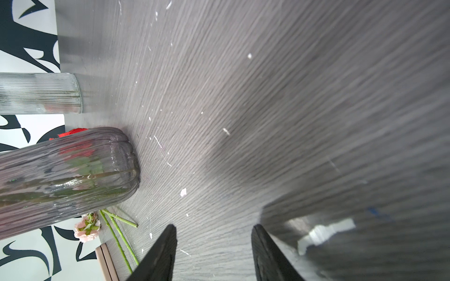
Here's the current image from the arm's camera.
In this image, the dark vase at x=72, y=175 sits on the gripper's left.
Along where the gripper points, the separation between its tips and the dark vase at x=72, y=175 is 7.5 centimetres.
